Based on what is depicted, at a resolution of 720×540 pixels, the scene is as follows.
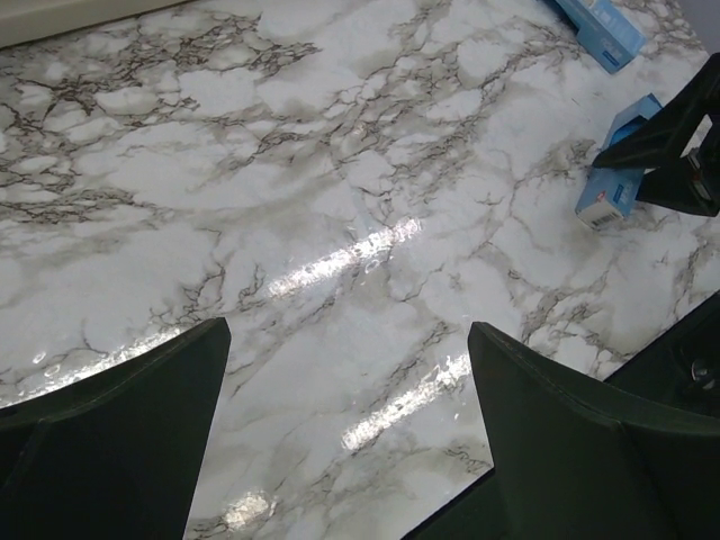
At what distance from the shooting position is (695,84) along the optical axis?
36.5 cm

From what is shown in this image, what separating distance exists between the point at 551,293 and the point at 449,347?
122 millimetres

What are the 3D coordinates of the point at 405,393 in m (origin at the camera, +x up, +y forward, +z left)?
(-0.089, 0.334, -0.032)

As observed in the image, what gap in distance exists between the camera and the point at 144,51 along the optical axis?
1.087ft

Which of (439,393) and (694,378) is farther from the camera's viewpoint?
(694,378)

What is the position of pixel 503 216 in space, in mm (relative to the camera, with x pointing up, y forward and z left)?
(54, 407, -130)

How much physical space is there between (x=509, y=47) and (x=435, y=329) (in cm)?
32.3

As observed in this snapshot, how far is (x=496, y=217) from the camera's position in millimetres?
405

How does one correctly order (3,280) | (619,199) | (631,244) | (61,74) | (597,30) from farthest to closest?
(597,30) → (631,244) → (619,199) → (61,74) → (3,280)

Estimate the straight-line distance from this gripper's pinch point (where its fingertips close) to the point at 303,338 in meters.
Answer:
0.175

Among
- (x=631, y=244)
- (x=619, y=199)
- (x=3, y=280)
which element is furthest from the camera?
(x=631, y=244)

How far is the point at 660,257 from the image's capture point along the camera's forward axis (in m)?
0.466

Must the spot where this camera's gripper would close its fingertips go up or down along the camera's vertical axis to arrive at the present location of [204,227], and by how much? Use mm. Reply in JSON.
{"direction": "up", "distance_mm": 53}

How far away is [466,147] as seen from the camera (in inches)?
16.27

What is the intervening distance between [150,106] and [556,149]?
381 millimetres

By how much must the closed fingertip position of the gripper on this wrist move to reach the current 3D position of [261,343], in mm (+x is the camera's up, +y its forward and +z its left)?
(-29, 158, 64)

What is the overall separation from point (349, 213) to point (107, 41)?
22.0cm

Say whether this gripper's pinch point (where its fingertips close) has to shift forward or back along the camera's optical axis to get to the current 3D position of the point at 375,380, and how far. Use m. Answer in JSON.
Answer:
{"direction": "forward", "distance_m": 0.179}

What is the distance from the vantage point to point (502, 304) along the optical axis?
38.3cm

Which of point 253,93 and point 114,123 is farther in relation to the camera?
point 253,93

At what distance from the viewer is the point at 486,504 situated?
1.091 ft

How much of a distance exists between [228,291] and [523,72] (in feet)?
1.258

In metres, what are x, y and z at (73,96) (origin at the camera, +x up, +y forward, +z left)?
(0.126, 0.306, 0.203)

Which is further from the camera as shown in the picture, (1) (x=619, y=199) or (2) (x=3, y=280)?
(1) (x=619, y=199)

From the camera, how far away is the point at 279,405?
301 mm

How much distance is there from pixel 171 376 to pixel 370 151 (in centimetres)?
30.3

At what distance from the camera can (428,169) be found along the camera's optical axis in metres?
0.392
